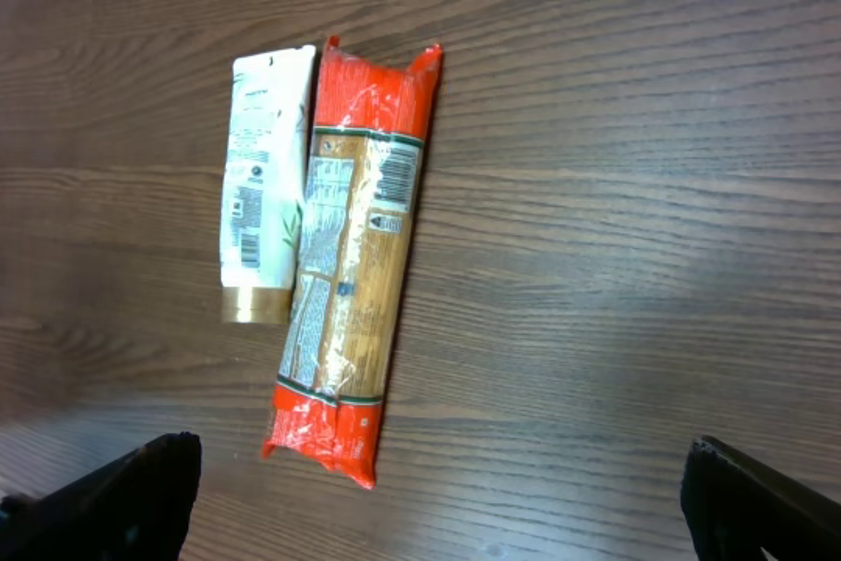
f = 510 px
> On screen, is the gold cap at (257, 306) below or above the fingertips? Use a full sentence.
The gold cap at (257, 306) appears above the fingertips in the shot.
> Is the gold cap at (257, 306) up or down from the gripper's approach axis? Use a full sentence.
In the gripper's frame, pointing straight at the gold cap at (257, 306) requires the gripper to move down.
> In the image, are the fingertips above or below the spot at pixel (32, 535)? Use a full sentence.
In the image, the fingertips are above the spot at pixel (32, 535).
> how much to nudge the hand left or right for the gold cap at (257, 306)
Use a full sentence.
Seen from the wrist camera, the gold cap at (257, 306) is offset from the fingertips by 12.8 centimetres to the left.
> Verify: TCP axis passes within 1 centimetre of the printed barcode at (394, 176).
no
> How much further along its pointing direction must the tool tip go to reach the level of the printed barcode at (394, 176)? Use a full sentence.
The approach-axis offset between the TCP and the printed barcode at (394, 176) is 26.0 centimetres.
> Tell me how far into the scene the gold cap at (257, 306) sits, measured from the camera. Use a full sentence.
The camera is separated from the gold cap at (257, 306) by 35.9 centimetres.
